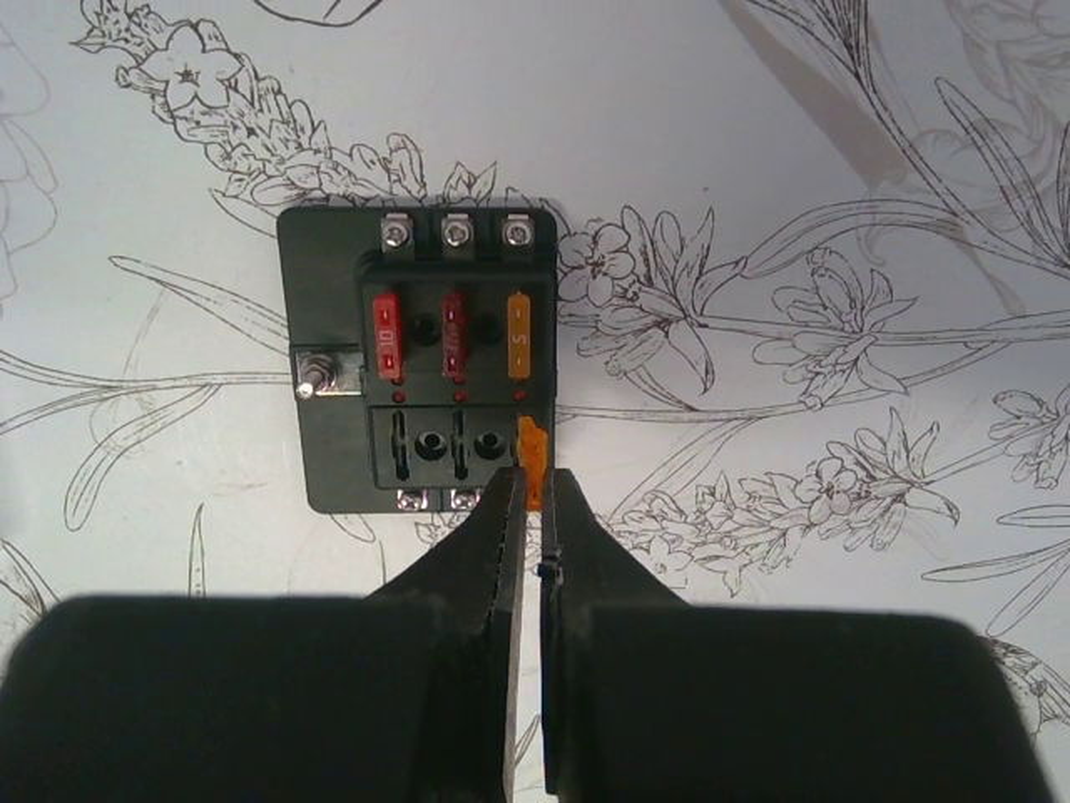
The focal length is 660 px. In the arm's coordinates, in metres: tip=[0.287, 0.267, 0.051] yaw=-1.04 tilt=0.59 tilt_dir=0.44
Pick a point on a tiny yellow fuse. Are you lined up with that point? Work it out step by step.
Tiny yellow fuse: at (519, 313)
Going straight down, the gripper lands at: (513, 454)
Offset right in the picture ≈ 0.002 m
Offset up in the picture ≈ 0.036 m
Picture right, in the arm's axes = (cos(yaw), sin(yaw)) = (cos(-1.04), sin(-1.04)) = (0.506, -0.862)
Picture up, in the arm's axes = (-sin(yaw), cos(yaw)) = (0.862, 0.506)
Move = offset right * picture right + offset up * picture up = 0.002 * (0.506, -0.862) + 0.036 * (0.862, 0.506) = (0.032, 0.016) m
Target = tip + move = (0.287, 0.267) + (0.032, 0.016) = (0.319, 0.283) m
Distance to move = sqrt(0.032^2 + 0.016^2) = 0.036 m
Lined up (within 0.02 m)? 0.036 >= 0.02, so no
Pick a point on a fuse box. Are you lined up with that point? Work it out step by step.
Fuse box: at (422, 310)
Going straight down, the gripper lands at: (513, 454)
Offset right in the picture ≈ -0.022 m
Offset up in the picture ≈ 0.036 m
Picture right, in the arm's axes = (cos(yaw), sin(yaw)) = (cos(-1.04), sin(-1.04)) = (0.506, -0.862)
Picture up, in the arm's axes = (-sin(yaw), cos(yaw)) = (0.862, 0.506)
Move = offset right * picture right + offset up * picture up = -0.022 * (0.506, -0.862) + 0.036 * (0.862, 0.506) = (0.020, 0.037) m
Target = tip + move = (0.287, 0.267) + (0.020, 0.037) = (0.307, 0.304) m
Distance to move = sqrt(0.020^2 + 0.037^2) = 0.042 m
Lined up (within 0.02 m)? 0.042 >= 0.02, so no
